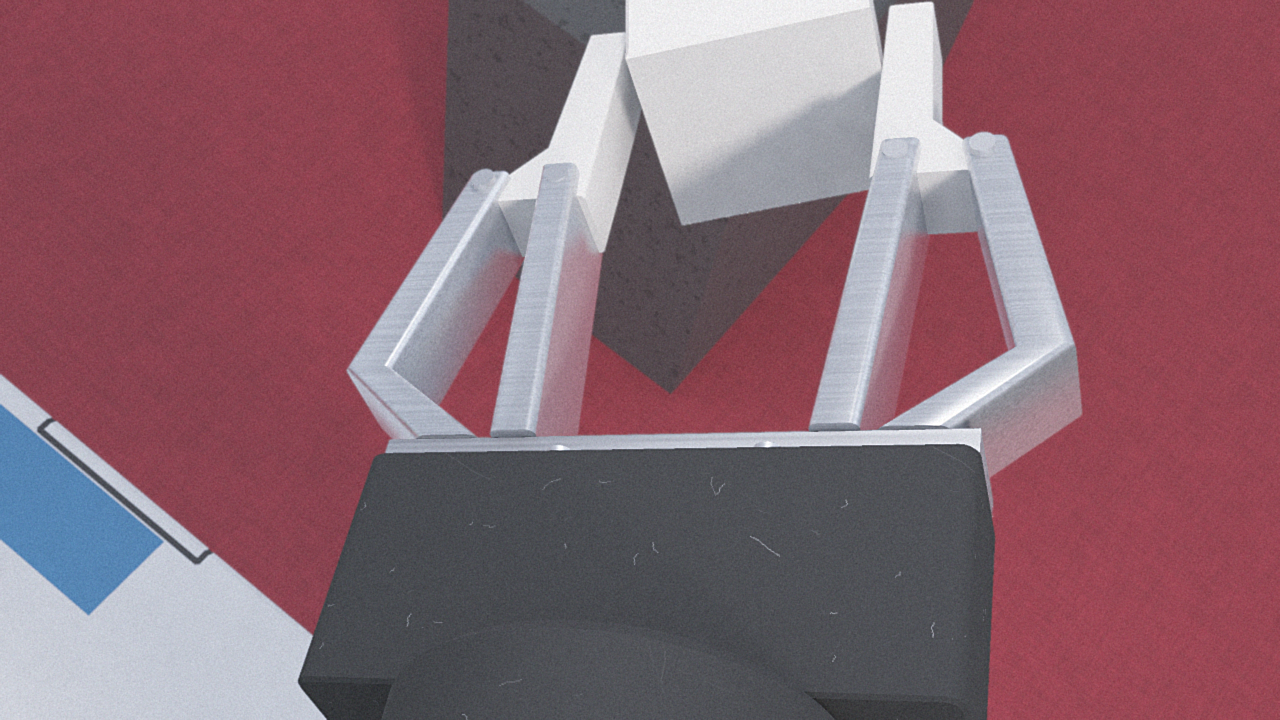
Of the spot at pixel (954, 119) and the cube @ (756, 99), is the latter farther from the camera? Answer: No
is the camera less than 60 centimeters away from the spot at pixel (894, 539) Answer: Yes
Is the spot at pixel (924, 547) at less than 12 centimeters from the camera? Answer: No
